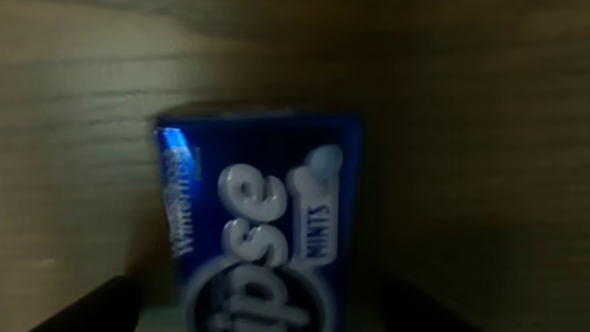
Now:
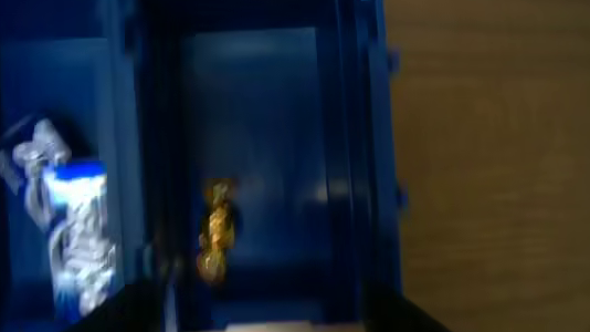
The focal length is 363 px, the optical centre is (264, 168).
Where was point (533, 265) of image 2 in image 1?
out of view
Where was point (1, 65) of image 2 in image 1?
out of view
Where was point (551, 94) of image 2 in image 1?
out of view
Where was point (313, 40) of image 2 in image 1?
out of view
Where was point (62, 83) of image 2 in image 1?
out of view
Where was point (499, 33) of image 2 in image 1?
out of view
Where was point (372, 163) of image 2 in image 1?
moved
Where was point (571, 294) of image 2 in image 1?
out of view
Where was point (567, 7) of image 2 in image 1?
out of view
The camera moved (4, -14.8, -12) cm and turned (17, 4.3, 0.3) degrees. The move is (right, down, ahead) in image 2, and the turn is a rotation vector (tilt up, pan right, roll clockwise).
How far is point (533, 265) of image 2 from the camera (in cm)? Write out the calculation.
In image 1: out of view, so can't triangulate
Depth ~ 22.1 cm
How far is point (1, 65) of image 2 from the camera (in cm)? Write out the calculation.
In image 1: out of view, so can't triangulate
Depth ~ 19.8 cm
